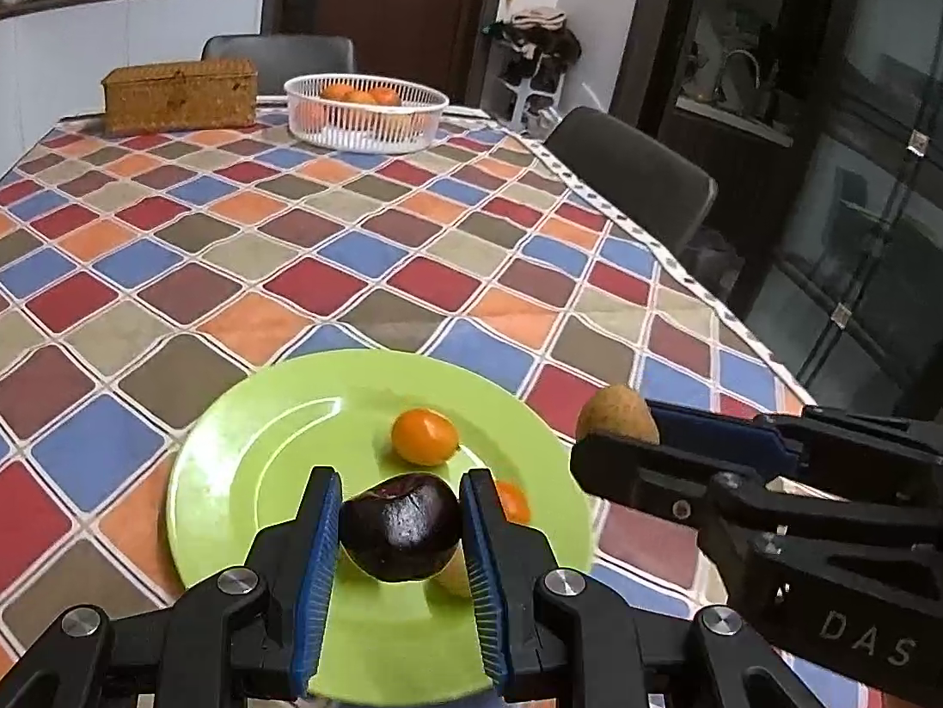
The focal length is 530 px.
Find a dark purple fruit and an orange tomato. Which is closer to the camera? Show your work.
Dark purple fruit: at (403, 526), depth ≈ 11.1 cm
Orange tomato: at (422, 434), depth ≈ 28.2 cm
Depths: 11.1 < 28.2
Closer to the camera: dark purple fruit
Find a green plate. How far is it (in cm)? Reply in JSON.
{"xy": [398, 643], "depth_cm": 20.5}
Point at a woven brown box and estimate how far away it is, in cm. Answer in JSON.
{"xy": [198, 92], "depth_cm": 71.8}
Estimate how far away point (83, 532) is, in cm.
22.9
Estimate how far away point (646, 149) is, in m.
0.68
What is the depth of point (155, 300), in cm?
39.1
